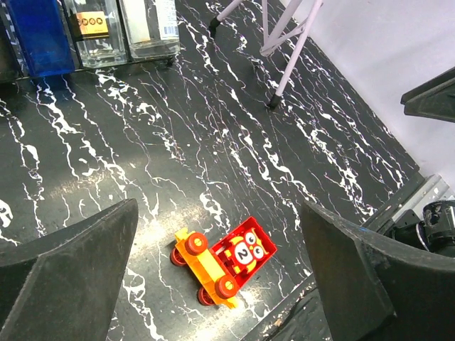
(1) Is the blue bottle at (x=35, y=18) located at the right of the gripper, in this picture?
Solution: Nope.
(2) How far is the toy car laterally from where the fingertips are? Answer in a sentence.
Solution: It's 0.2 inches right.
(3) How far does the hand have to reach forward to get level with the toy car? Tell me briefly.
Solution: Roughly 2.6 inches.
